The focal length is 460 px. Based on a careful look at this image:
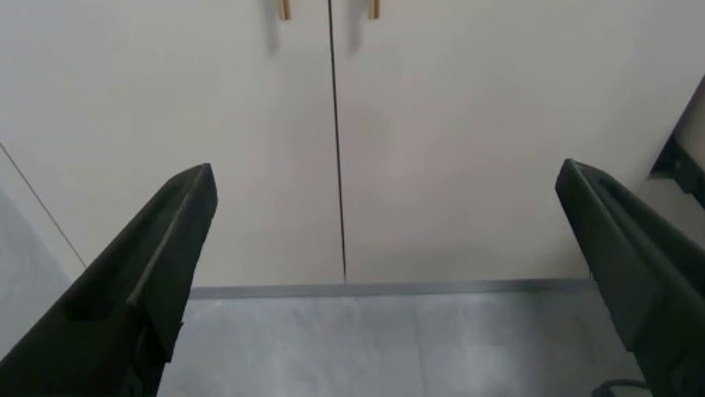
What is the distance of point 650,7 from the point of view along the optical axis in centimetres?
45.4

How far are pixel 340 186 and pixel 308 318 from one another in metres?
0.369

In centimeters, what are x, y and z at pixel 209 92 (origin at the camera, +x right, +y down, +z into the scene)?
(-15.9, -11.9, 51.2)

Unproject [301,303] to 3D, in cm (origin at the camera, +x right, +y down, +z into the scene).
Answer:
(-10.0, 20.7, 91.0)

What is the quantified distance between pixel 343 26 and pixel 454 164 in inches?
9.33

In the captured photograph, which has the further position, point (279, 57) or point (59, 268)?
point (59, 268)

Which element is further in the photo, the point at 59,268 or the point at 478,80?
the point at 59,268

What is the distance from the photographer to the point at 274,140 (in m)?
0.564

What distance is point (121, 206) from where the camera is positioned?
0.637 metres

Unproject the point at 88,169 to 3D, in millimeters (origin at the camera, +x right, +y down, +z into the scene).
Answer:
(-338, -37, 589)

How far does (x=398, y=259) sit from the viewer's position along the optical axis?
0.752m

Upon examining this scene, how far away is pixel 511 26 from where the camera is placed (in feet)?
1.523

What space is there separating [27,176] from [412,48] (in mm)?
513

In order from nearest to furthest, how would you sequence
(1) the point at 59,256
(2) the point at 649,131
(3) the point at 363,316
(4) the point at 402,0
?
(4) the point at 402,0
(2) the point at 649,131
(1) the point at 59,256
(3) the point at 363,316

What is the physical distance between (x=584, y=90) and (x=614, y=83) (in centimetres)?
3.3

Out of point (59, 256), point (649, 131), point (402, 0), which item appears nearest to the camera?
point (402, 0)

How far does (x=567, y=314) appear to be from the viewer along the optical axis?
2.859 ft

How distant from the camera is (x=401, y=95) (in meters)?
0.521

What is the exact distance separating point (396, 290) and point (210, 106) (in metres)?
0.536

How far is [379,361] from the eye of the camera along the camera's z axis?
0.825 m

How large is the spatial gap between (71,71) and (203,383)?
0.559 m

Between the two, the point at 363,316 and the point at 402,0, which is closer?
the point at 402,0

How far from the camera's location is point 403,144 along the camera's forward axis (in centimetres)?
57.3
